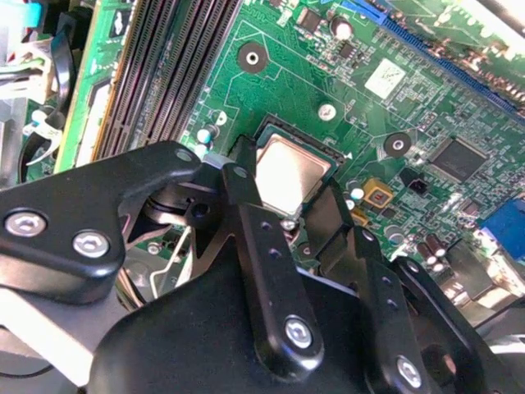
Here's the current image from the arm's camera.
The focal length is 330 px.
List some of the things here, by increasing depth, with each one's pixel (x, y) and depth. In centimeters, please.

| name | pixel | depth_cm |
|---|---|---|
| green RAM module | [111, 20] | 10.0 |
| green computer motherboard | [392, 117] | 14.2 |

